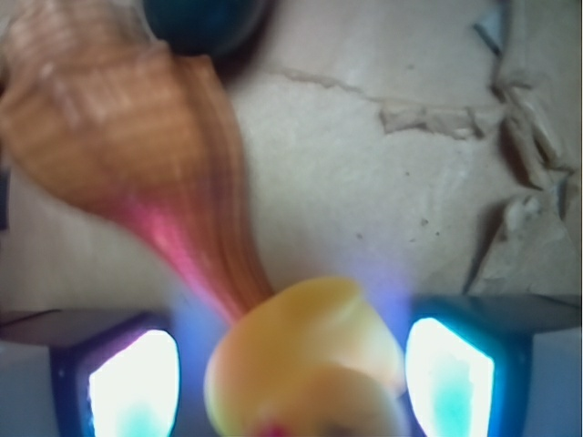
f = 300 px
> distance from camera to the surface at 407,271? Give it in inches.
About 2.4 inches.
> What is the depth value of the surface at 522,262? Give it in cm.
About 5.8 centimeters.
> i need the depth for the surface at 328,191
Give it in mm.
About 60 millimeters.
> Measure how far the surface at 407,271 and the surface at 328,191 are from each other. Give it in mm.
About 23 millimeters.
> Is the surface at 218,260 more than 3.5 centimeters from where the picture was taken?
Yep.
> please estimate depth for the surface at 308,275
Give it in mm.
About 61 millimeters.
